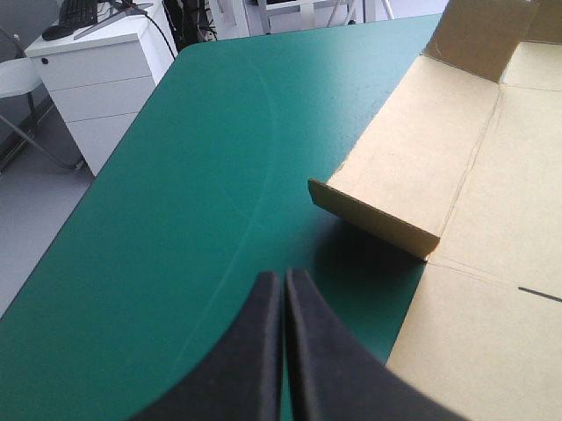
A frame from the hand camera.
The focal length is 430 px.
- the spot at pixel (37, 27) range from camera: 8.0 ft.
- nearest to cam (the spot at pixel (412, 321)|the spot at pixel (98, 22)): The spot at pixel (412, 321).
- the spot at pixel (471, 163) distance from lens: 1.3 ft.
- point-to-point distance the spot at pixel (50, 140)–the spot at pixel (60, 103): 2.5 ft.
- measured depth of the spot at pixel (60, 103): 5.5 ft.
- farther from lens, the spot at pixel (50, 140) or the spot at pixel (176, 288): The spot at pixel (50, 140).
